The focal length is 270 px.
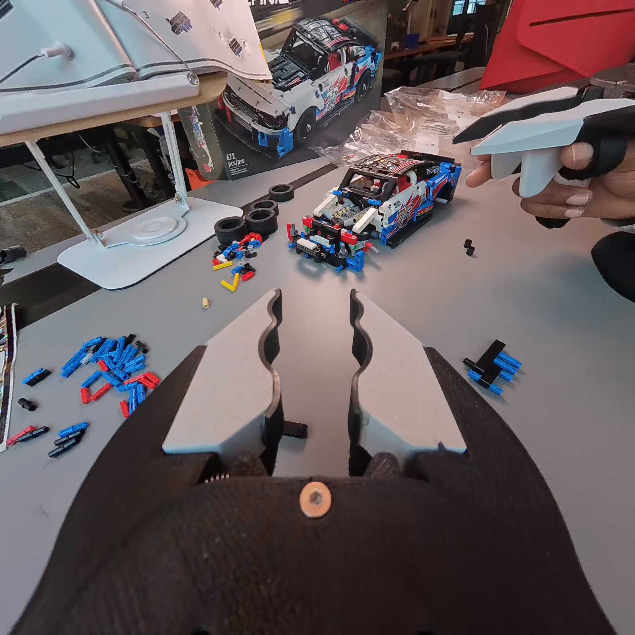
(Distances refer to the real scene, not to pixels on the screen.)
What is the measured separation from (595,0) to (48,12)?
1.004 m

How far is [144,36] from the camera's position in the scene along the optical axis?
267mm

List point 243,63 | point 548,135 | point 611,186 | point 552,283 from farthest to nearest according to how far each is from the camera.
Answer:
point 243,63, point 552,283, point 611,186, point 548,135

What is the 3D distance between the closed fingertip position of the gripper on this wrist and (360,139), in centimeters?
50.4

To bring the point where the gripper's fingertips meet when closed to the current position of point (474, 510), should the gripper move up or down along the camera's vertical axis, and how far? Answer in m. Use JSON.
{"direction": "down", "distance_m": 0.052}

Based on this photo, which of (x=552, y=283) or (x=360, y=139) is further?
(x=360, y=139)

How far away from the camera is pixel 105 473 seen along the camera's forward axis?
58 mm

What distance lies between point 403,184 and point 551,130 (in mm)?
176

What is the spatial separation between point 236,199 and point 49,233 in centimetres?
246.3

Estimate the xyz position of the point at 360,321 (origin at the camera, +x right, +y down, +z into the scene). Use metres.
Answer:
(0.017, 0.002, 0.107)

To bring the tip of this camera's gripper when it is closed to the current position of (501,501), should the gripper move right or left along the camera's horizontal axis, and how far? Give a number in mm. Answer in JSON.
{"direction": "right", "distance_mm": 37}

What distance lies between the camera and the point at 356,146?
53.3 centimetres

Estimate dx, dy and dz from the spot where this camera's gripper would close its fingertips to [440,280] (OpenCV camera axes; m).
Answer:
(0.132, -0.025, 0.132)

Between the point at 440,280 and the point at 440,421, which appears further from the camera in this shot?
the point at 440,280

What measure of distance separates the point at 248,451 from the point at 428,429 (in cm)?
4.6

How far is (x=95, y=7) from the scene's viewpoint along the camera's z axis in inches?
9.44

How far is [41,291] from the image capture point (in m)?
0.318

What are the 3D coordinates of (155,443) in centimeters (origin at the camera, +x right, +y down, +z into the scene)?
(-3.9, 3.0, 6.3)

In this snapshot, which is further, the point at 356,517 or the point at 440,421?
the point at 440,421

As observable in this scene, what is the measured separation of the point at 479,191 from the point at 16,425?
0.604 m

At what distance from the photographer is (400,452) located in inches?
2.52

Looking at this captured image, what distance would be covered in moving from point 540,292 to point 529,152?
131mm

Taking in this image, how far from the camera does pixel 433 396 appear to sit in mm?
76

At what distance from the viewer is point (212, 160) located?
1.701ft

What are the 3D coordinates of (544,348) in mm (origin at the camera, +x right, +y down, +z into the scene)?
(186, 25, 217)

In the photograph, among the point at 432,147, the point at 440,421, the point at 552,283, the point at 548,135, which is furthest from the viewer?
the point at 432,147

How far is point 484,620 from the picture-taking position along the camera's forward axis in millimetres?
38
